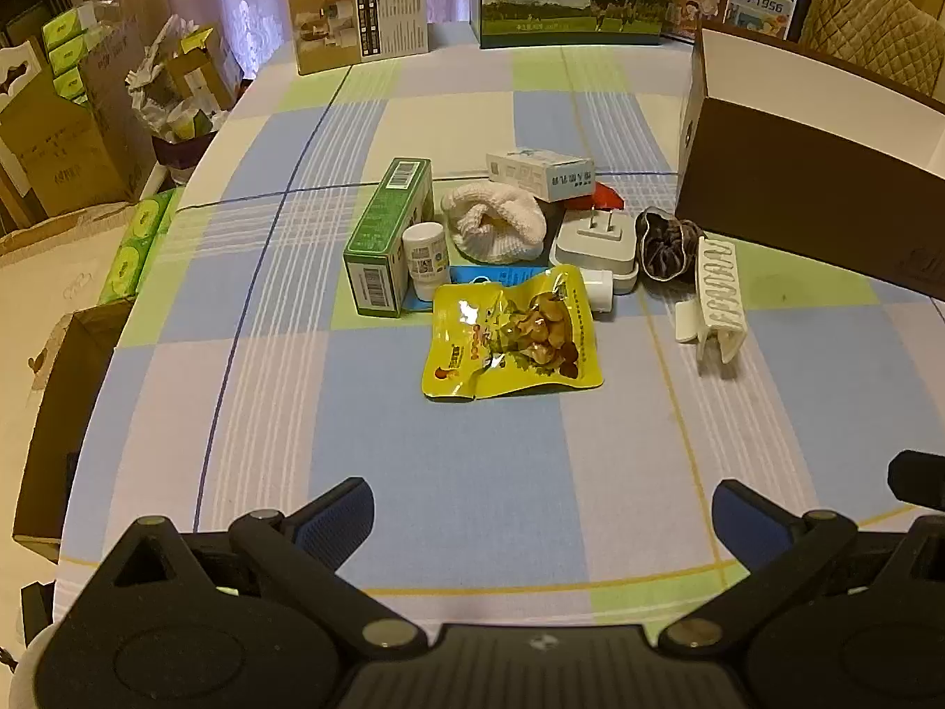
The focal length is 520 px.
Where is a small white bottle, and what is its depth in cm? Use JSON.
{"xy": [427, 252], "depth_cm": 31.6}
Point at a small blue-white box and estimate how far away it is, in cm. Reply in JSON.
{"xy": [540, 173], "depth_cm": 34.1}
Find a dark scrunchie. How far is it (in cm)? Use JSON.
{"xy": [668, 241], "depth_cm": 35.4}
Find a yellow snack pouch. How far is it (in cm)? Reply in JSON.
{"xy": [512, 331], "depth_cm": 31.0}
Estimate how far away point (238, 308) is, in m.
0.338
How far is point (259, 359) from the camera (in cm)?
31.4
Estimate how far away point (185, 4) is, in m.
1.050
